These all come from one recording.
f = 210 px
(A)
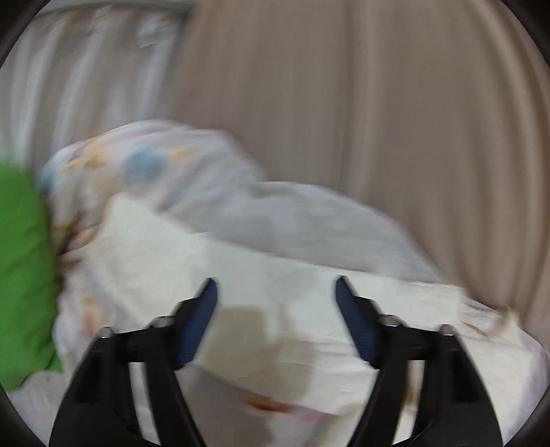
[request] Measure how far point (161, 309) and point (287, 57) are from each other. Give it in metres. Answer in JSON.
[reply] {"estimate_m": 0.435}
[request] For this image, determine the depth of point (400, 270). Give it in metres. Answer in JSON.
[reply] {"estimate_m": 0.298}
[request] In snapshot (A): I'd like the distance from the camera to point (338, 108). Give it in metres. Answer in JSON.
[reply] {"estimate_m": 0.292}
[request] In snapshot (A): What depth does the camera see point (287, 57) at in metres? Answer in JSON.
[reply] {"estimate_m": 0.278}
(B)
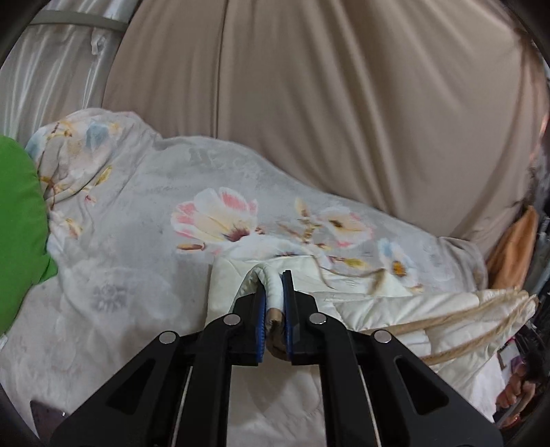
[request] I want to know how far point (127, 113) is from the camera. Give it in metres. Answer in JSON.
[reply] {"estimate_m": 0.442}
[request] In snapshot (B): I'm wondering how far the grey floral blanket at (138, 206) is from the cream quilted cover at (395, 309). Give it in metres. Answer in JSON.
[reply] {"estimate_m": 0.466}
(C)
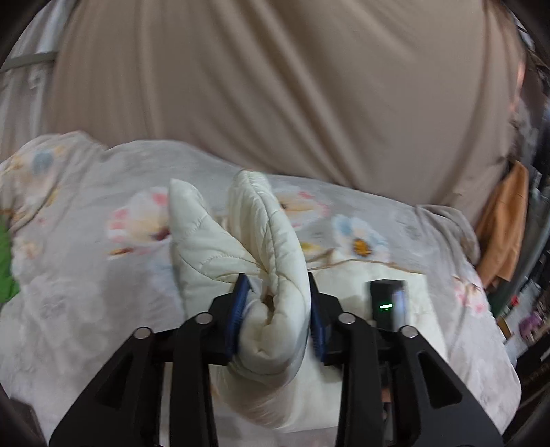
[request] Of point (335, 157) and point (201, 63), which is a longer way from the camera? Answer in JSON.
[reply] {"estimate": "point (335, 157)"}
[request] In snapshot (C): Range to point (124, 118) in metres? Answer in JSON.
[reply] {"estimate_m": 0.431}
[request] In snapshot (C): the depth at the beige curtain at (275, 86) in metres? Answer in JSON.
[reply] {"estimate_m": 0.408}
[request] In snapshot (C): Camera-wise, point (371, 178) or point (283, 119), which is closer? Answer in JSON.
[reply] {"estimate": "point (283, 119)"}
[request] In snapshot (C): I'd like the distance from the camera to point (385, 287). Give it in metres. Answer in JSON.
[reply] {"estimate_m": 0.176}
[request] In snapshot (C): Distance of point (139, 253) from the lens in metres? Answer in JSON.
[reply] {"estimate_m": 0.328}
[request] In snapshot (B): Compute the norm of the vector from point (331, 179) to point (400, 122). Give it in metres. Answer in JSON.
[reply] {"estimate_m": 0.269}
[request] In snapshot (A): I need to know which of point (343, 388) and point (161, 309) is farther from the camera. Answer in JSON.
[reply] {"estimate": "point (161, 309)"}
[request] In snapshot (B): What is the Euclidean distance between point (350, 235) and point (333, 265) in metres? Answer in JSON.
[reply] {"estimate_m": 0.109}
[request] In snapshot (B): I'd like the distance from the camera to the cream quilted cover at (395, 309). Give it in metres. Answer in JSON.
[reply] {"estimate_m": 0.161}
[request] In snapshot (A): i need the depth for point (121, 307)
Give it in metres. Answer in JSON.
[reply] {"estimate_m": 0.214}
